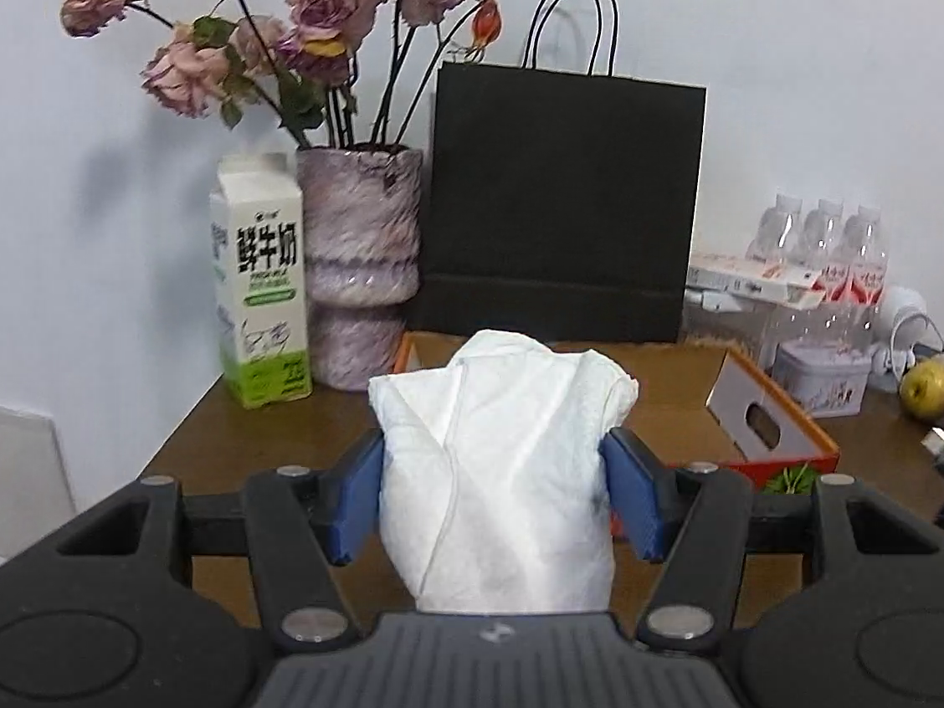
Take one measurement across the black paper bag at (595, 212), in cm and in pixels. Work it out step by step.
Real span ≈ 25.2 cm
Opposite edges: (429, 192), (692, 224)
Apparent span = √((692 - 429)² + (224 - 192)²) = 265 px
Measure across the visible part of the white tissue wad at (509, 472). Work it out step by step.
Real span ≈ 5.1 cm
Opposite edges: (383, 472), (602, 472)
Apparent span = 602 - 383 = 219 px
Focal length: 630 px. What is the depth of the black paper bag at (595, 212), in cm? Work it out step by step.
Depth = focal length · real span / apparent span = 630 · 25.2 / 265 = 59.9 cm
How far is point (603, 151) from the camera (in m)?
0.570
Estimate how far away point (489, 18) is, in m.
0.433
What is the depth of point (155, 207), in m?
0.676
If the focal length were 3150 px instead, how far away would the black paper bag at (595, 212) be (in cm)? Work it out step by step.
Depth = focal length · real span / apparent span = 3150 · 25.2 / 265 = 299.5 cm
